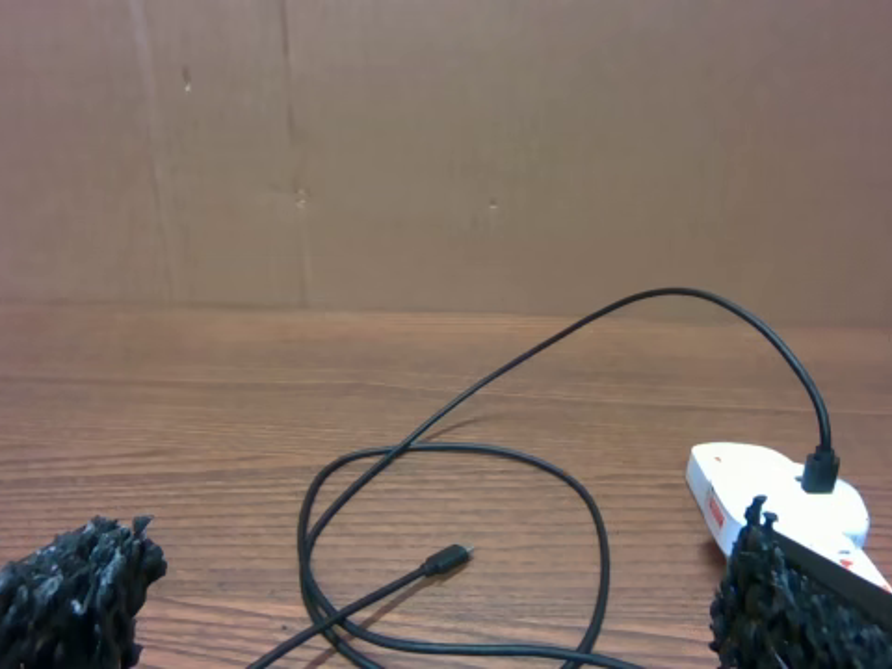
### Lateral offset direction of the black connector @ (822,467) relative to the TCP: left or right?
right

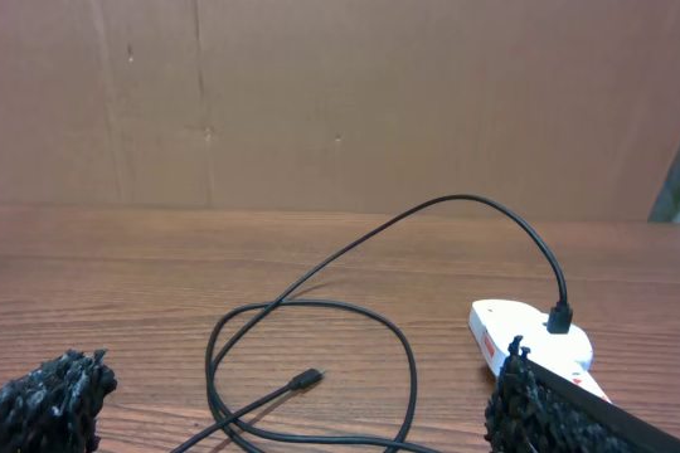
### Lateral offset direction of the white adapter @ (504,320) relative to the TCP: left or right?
right

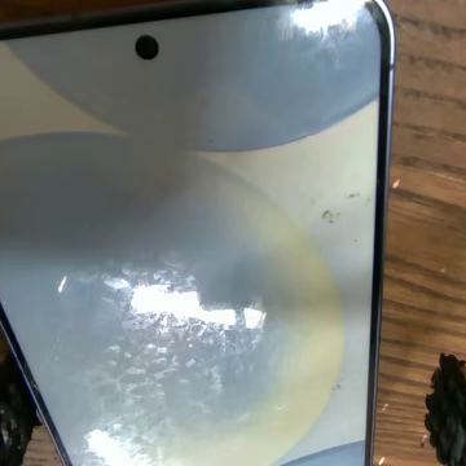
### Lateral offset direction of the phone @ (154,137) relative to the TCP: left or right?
left

